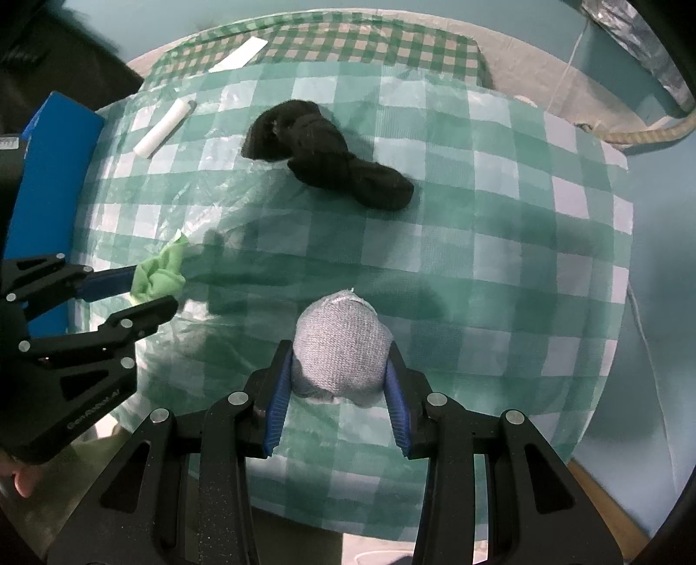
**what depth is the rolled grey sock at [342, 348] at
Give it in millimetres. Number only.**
95

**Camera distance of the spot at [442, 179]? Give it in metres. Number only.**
0.157

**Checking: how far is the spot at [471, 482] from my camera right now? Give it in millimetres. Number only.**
41

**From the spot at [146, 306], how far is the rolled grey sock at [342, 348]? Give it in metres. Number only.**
0.116

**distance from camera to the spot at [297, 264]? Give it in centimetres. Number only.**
17.0

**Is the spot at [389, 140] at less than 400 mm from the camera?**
yes

